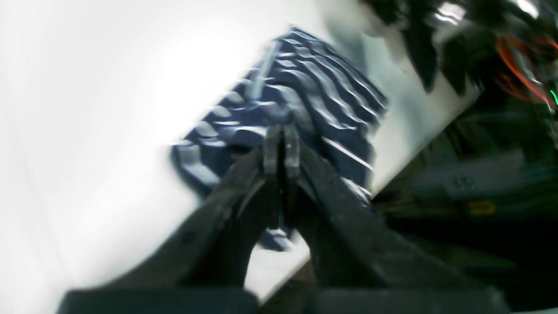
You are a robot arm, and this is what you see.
> How far is point [246, 66] from where the picture was taken (centimeters)?
Approx. 28.8cm
> How far is point [222, 20] from where the picture was taken (centimeters)?
Approx. 29.5cm
> How far is point [228, 103] from where the picture was taken (centimeters)?
Approx. 26.1cm
> How far is point [197, 138] from where the picture was taken (centimeters)?
Approx. 23.3cm
> How far is point [194, 109] from where the picture was taken (centimeters)?
Approx. 24.3cm
> How far is point [222, 121] from where the picture was taken (centimeters)?
Approx. 25.0cm
